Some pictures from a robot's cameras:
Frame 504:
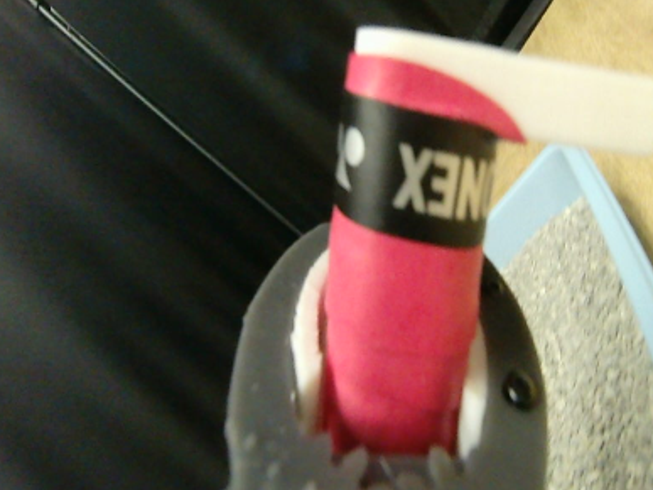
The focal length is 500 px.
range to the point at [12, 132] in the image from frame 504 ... 0.68 m.
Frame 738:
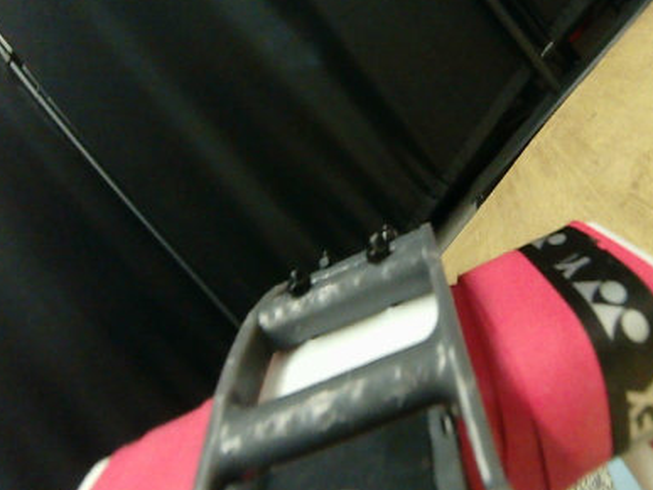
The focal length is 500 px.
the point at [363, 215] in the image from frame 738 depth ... 0.69 m.
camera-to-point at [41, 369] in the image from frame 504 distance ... 0.69 m.
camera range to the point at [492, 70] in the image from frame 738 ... 0.61 m.
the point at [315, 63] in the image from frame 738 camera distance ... 0.63 m.
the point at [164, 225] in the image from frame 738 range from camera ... 0.71 m.
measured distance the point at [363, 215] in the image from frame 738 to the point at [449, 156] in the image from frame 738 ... 0.14 m.
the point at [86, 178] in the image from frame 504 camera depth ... 0.70 m.
